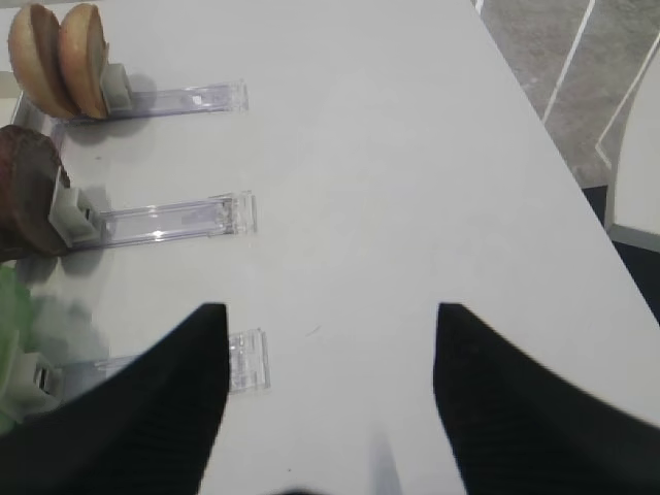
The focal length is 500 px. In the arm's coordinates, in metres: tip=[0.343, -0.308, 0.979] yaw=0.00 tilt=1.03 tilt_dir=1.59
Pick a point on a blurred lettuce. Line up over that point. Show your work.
Blurred lettuce: pixel (7, 340)
Spot straight below the gripper: (337, 487)
Gap right in the image ≈ -0.168 m
Gap up in the image ≈ 0.058 m
Image right, in the arm's axes = (cos(yaw), sin(yaw)) = (cos(0.00), sin(0.00)) = (1.000, 0.000)
Image up, in the arm's axes = (-sin(yaw), cos(yaw)) = (0.000, 1.000)
Move = gap right · image right + gap up · image up = -0.168 · (1.000, 0.000) + 0.058 · (0.000, 1.000) = (-0.168, 0.058) m
Target = tip + move = (0.343, -0.308) + (-0.168, 0.058) = (0.175, -0.250) m
Distance to move = √((-0.168)² + 0.058²) = 0.178 m
Lined up before moving (within 0.02 m)? 0.178 ≥ 0.02, so no
